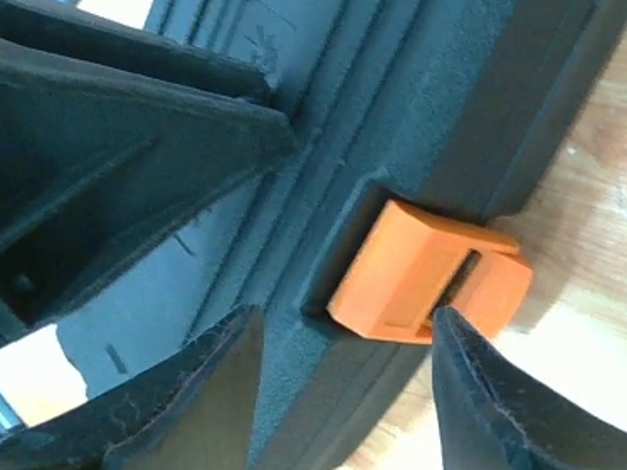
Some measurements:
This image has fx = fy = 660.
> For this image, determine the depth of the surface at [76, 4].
423 mm
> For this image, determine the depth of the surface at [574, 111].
174 mm
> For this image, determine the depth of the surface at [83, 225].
161 mm
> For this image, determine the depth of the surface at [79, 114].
146 mm
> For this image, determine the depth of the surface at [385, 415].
236 mm
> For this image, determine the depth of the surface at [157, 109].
153 mm
